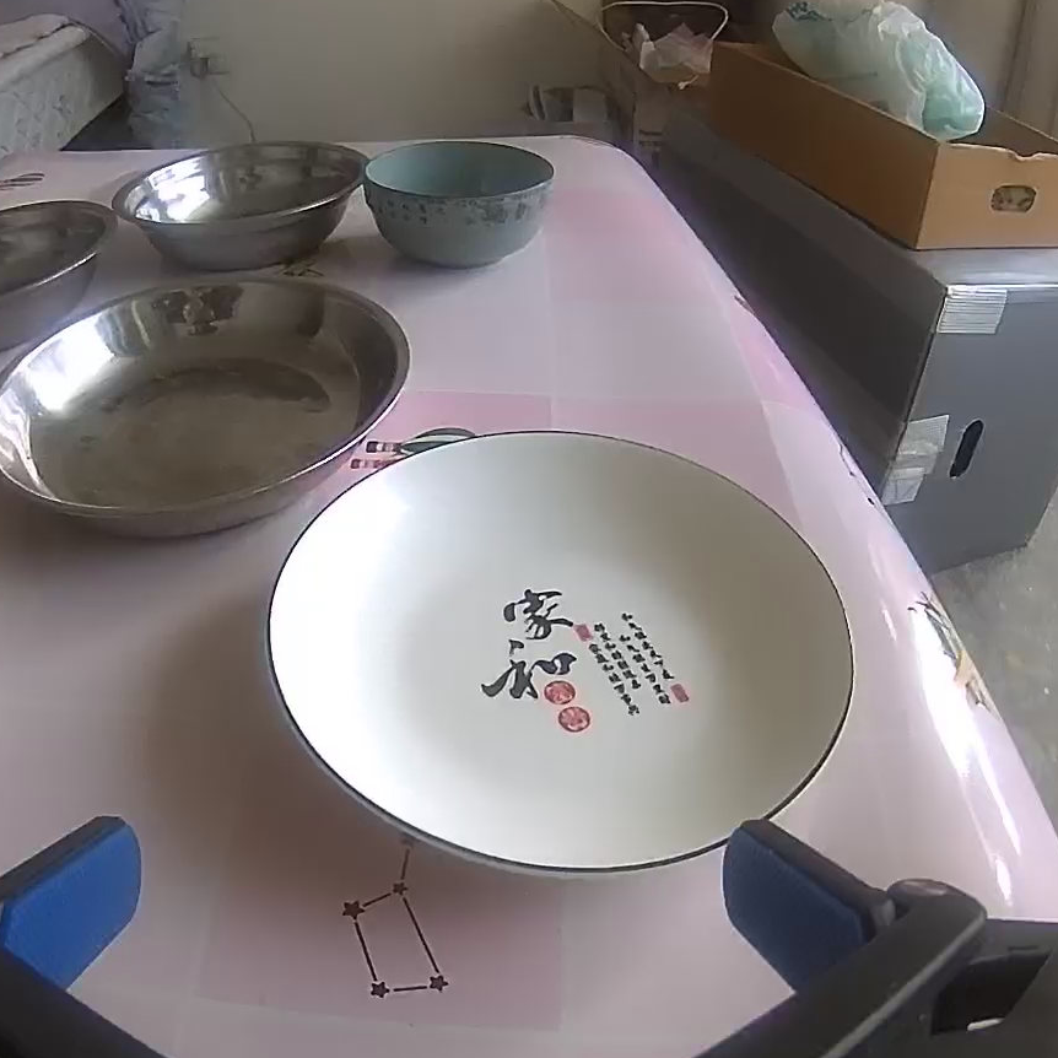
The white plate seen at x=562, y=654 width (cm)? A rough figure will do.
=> 18 cm.
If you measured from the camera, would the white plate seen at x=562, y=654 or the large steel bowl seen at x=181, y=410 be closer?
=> The white plate.
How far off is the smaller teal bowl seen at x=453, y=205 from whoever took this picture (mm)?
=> 479 mm.
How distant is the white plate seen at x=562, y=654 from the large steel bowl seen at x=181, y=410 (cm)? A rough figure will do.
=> 24 cm.
